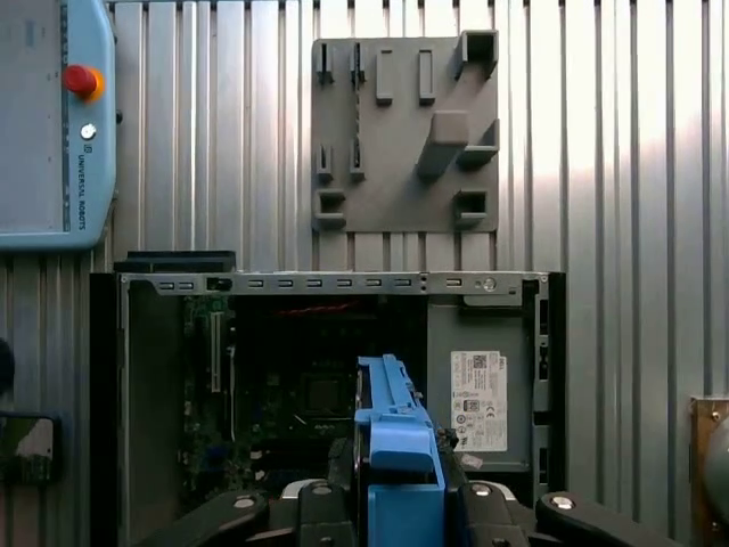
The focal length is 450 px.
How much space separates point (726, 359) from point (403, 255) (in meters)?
0.377

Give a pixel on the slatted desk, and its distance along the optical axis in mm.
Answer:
(638, 171), 500 mm

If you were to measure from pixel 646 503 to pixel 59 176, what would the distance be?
2.415 ft

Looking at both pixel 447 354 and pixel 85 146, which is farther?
pixel 85 146

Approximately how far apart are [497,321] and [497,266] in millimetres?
168

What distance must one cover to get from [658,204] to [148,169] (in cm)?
57.9

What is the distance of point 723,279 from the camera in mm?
496

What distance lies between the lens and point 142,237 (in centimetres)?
51.4

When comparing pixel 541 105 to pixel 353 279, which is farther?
pixel 541 105

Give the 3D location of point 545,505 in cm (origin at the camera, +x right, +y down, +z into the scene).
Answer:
(4.2, 5.3, 10.5)

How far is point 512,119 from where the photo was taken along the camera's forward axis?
50.4cm

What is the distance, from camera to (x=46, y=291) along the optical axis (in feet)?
1.693

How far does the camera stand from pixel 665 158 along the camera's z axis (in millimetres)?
499

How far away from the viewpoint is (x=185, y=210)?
1.678ft

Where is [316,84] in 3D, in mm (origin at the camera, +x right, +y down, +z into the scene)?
(-54, -217, 502)

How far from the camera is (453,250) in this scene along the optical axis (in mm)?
503

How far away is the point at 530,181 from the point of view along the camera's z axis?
503 mm

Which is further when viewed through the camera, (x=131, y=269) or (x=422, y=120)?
(x=422, y=120)
